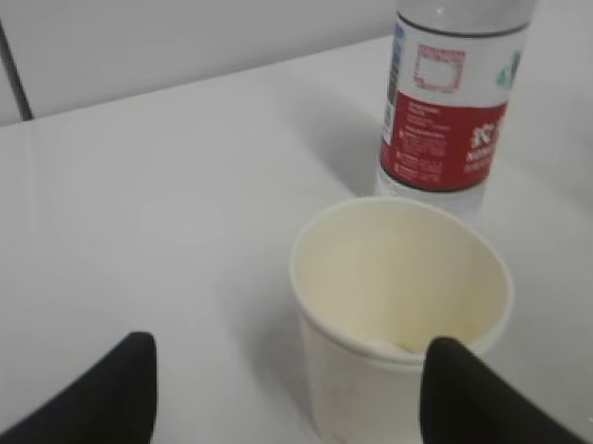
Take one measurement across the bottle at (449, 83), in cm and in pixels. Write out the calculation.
Physical size ≈ 5.8 cm
Endpoints: (390, 77), (510, 90)
Size in the image = sqrt((510 - 390)^2 + (90 - 77)^2) = 121 px
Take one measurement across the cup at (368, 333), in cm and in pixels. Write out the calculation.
Physical size ≈ 9.8 cm
Endpoints: (312, 419), (448, 212)
Size in the image = sqrt((448 - 312)^2 + (419 - 212)^2) = 248 px
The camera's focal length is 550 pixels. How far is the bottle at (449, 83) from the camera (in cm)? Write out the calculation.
Depth = focal length * physical size / size in the image = 550 * 5.8 / 121 = 26.4 cm
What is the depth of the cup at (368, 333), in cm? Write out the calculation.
Depth = focal length * physical size / size in the image = 550 * 9.8 / 248 = 21.7 cm
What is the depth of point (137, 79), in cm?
47.1
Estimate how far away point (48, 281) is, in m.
0.295
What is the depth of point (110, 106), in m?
0.455
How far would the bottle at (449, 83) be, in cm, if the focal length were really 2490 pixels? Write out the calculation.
Depth = focal length * physical size / size in the image = 2490 * 5.8 / 121 = 119.4 cm
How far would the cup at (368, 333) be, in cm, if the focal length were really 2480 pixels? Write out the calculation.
Depth = focal length * physical size / size in the image = 2480 * 9.8 / 248 = 98.0 cm
